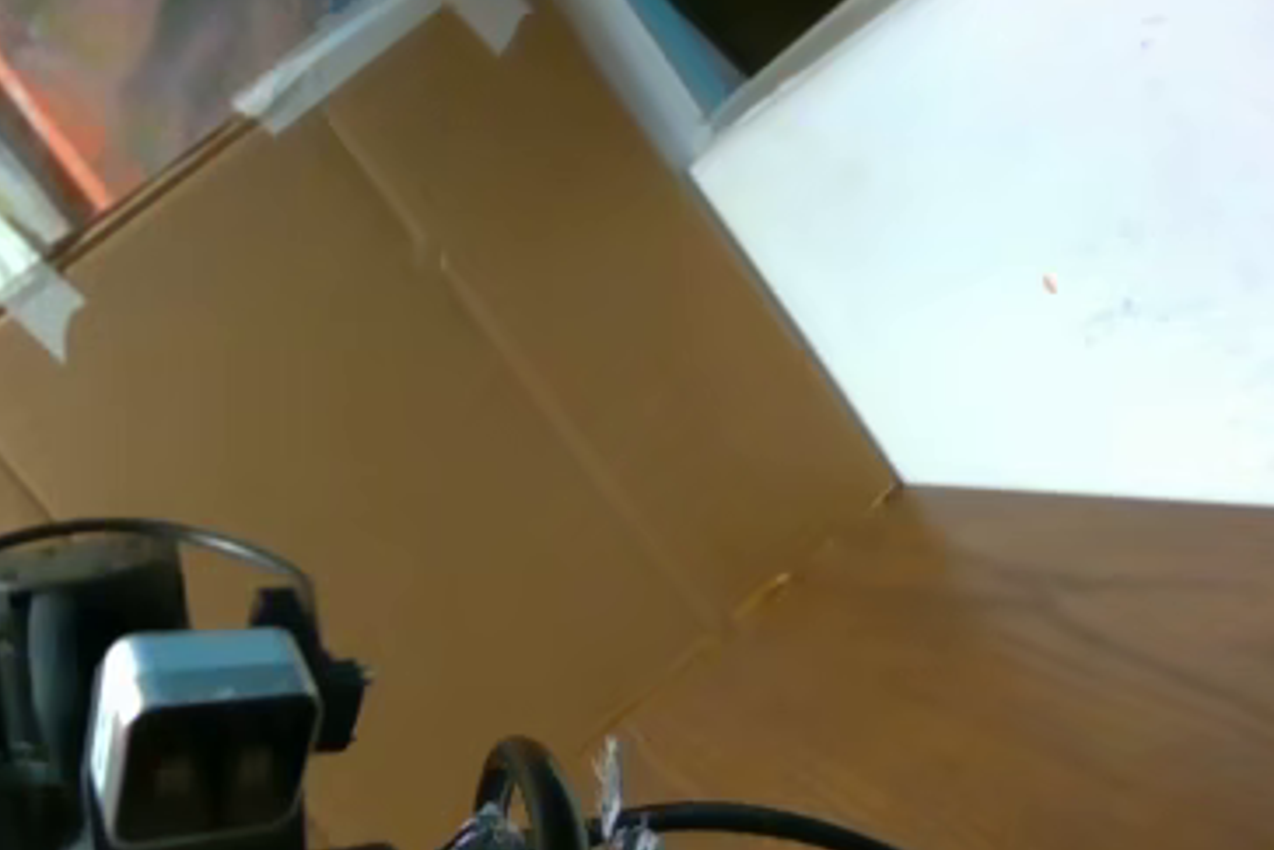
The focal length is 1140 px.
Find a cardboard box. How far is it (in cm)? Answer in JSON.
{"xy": [439, 369], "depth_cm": 96.7}
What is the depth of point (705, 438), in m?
1.014
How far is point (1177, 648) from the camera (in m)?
0.591
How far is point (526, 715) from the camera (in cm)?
100.2
